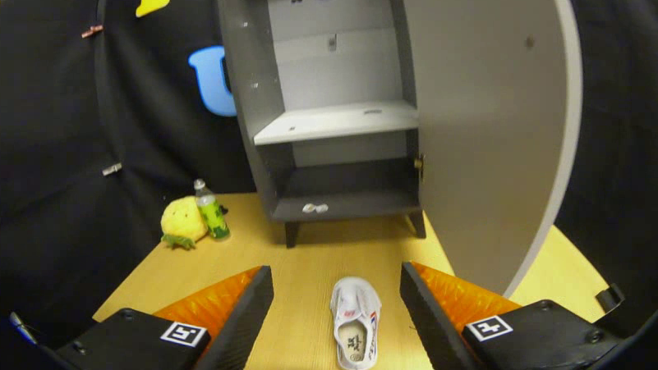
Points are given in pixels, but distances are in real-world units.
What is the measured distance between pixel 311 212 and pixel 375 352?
0.348 m

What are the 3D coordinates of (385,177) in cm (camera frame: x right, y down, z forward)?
(14.1, -2.0, 66.3)

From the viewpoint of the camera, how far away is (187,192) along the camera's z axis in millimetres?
978

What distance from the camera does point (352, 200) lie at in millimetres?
589

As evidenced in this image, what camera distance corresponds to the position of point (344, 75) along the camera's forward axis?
69.3 cm

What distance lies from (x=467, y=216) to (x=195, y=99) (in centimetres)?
89.5

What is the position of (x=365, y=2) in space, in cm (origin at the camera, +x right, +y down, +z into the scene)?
(9.7, -57.0, 56.9)

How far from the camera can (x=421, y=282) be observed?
0.119 metres

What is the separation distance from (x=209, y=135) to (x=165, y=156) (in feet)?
0.814

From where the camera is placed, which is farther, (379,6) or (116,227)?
(116,227)

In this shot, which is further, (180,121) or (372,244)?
(180,121)

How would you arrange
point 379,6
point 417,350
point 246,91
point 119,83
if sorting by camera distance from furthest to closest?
point 119,83 → point 379,6 → point 246,91 → point 417,350

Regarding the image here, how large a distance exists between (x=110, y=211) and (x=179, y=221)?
0.451 meters

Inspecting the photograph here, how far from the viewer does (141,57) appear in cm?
71.7

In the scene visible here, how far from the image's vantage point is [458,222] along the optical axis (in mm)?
327

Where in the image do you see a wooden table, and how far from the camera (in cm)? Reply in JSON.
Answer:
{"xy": [296, 334], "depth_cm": 40.0}

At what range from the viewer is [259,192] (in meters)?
0.529

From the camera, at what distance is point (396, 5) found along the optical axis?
532 mm
